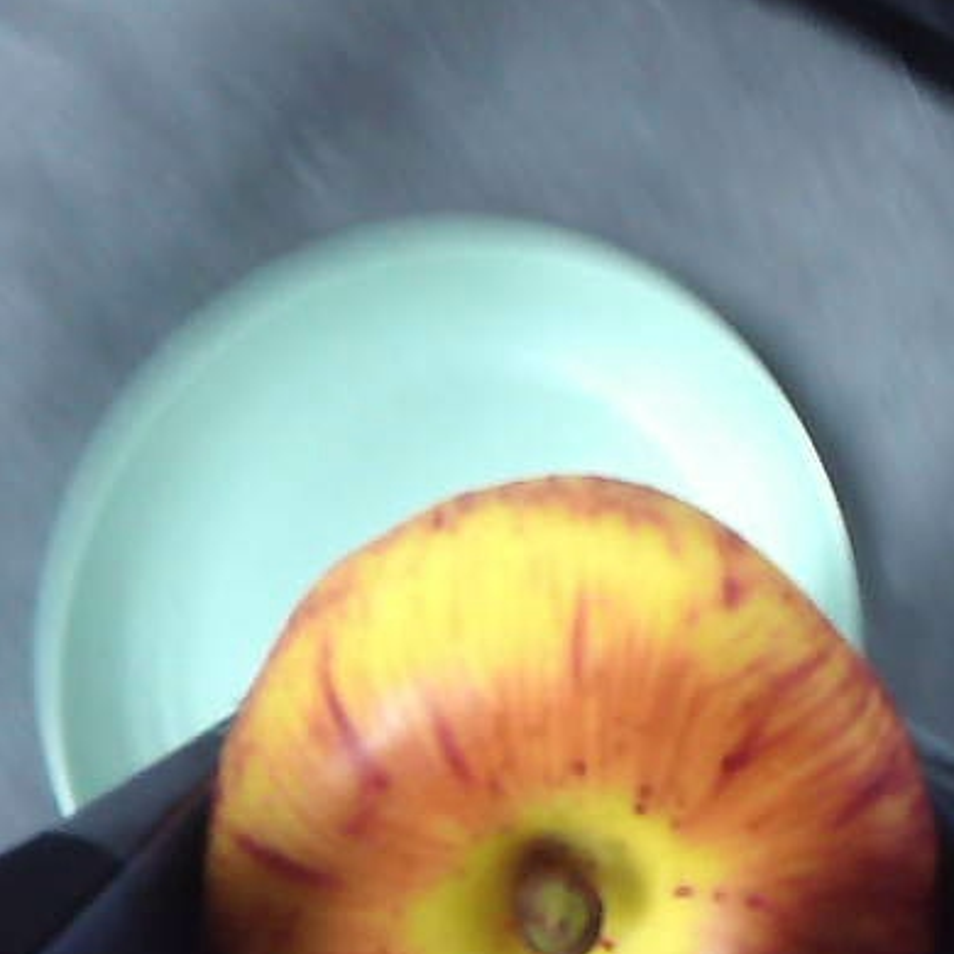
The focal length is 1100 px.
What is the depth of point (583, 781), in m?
0.085
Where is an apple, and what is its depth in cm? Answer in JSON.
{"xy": [556, 759], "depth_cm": 8.5}
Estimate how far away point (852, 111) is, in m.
0.316
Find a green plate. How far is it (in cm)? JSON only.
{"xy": [399, 368], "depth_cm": 30.2}
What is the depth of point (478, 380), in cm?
30.0
